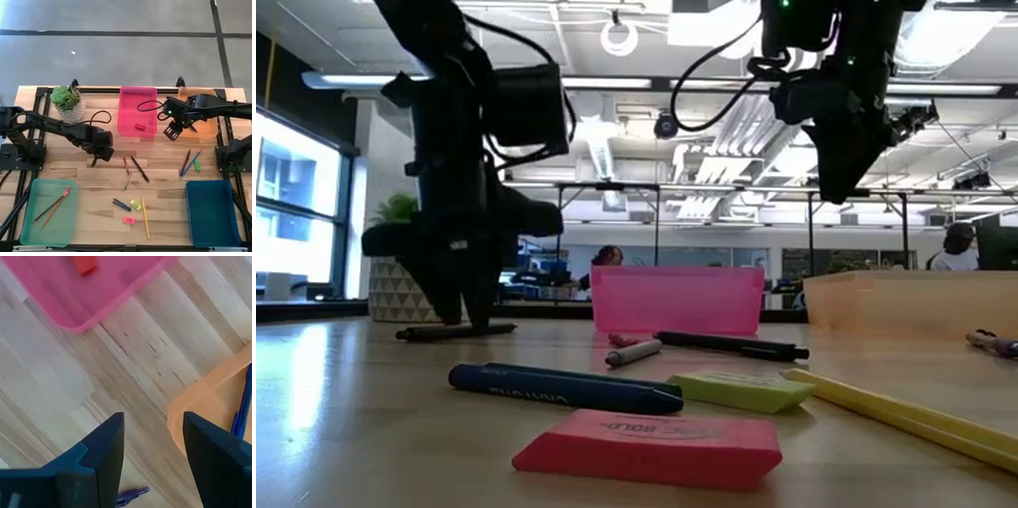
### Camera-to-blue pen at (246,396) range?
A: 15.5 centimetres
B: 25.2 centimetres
B

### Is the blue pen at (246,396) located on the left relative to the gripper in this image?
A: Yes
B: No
B

